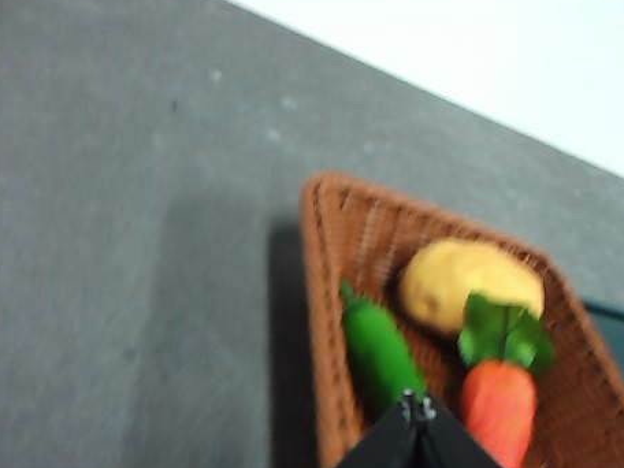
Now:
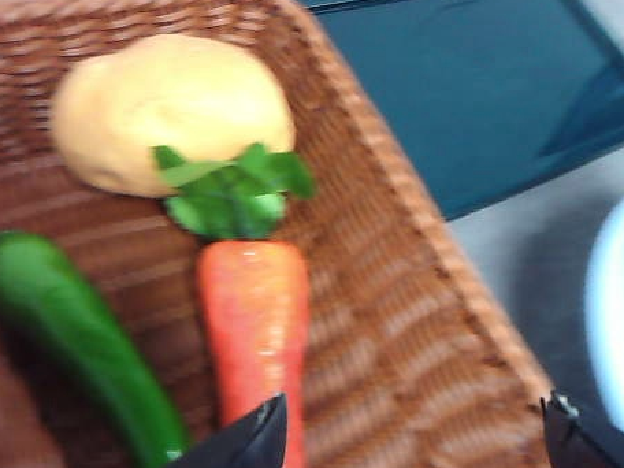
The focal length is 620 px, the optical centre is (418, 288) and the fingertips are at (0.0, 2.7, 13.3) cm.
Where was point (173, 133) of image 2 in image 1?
[486, 286]
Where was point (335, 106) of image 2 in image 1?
[571, 325]
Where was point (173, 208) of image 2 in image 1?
[460, 340]
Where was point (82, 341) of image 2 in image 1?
[399, 378]
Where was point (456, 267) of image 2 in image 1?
out of view
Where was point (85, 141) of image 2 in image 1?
[431, 276]
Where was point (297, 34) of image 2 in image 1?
[555, 282]
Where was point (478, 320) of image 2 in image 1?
out of view
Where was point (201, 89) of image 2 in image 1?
[508, 272]
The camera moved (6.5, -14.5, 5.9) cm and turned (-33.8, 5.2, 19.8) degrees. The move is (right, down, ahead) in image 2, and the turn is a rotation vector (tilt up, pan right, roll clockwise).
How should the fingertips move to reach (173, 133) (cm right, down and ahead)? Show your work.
Same point in image 1: (486, 286)
Lens distortion: small
Without the rotation = (486, 286) rotated by (33.8, -5.2, -19.8) degrees = (358, -140)
Disparity in y = -140 − 133 = -273 px
Pixels from centre = -140 − 288 = -428 px
Depth = (focal length × move down − pixels from centre × move ahead) ÷ disparity = (620 × (-14.5) − (-428) × 5.9) ÷ (-273) = (-8990 − (-2525.2)) ÷ (-273) = -6464.8 ÷ (-273) = 23.7 cm
Right of the camera = (x − centre x) × depth ÷ focal length = (173 − 418) × 23.7 ÷ 620 = -9.4 cm
Down from the camera = (y − centre y) × depth ÷ focal length = (133 − 288) × 23.7 ÷ 620 = -5.9 cm
Offset = (right, down, depth) − fingertips = (-9.4, -5.9, 23.7) − (0.0, 2.7, 13.3) = (-9.4, -8.6, 10.4) cm
If I closed now, would that point be between the fingertips? no
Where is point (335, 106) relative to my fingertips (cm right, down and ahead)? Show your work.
Same point in image 1: (571, 325)
Lens distortion: small
Without the rotation = (571, 325) rotated by (33.8, -5.2, -19.8) degrees = (467, -122)
Disparity in y = -122 − 106 = -228 px
Pixels from centre = -122 − 288 = -410 px
Depth = (focal length × move down − pixels from centre × move ahead) ÷ disparity = (620 × (-14.5) − (-410) × 5.9) ÷ (-228) = (-8990 − (-2419)) ÷ (-228) = -6571 ÷ (-228) = 28.8 cm
Right of the camera = (x − centre x) × depth ÷ focal length = (335 − 418) × 28.8 ÷ 620 = -3.9 cm
Down from the camera = (y − centre y) × depth ÷ focal length = (106 − 288) × 28.8 ÷ 620 = -8.5 cm
Offset = (right, down, depth) − fingertips = (-3.9, -8.5, 28.8) − (0.0, 2.7, 13.3) = (-3.9, -11.2, 15.5) cm
If I closed now, would that point be between the fingertips? no
